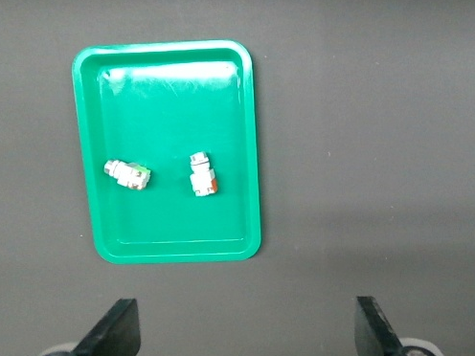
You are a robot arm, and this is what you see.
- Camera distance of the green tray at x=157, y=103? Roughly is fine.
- Approximately 57 centimeters
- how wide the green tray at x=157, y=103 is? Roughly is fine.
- Approximately 27 centimeters
